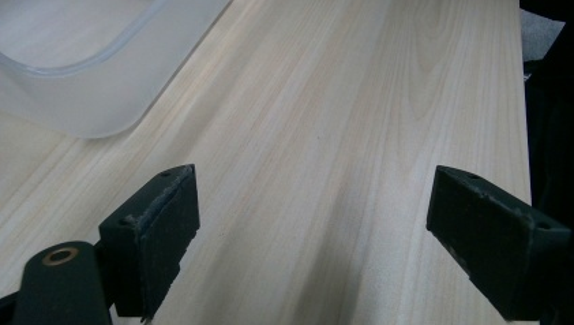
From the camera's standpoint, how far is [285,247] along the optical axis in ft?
0.421

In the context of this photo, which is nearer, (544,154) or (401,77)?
(401,77)

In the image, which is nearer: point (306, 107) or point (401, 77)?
point (306, 107)

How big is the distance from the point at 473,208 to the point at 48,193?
15.6 cm

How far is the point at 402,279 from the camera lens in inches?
5.05

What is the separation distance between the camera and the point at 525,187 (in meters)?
0.161

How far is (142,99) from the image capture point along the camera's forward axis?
0.468 feet

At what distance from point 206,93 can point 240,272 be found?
3.78 inches

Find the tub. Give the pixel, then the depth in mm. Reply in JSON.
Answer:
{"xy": [81, 86], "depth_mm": 130}

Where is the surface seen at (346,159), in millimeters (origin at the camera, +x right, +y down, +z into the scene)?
(31, -2, 154)

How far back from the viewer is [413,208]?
0.146 metres

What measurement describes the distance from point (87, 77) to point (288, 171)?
0.327ft

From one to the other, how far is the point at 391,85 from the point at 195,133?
0.123 m

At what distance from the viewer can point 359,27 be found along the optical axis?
211 millimetres

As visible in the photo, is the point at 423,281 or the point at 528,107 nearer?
the point at 423,281

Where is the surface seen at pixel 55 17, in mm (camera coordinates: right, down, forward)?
(-137, -86, 174)

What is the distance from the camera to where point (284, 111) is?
0.538 ft

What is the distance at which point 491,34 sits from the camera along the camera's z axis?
0.753ft
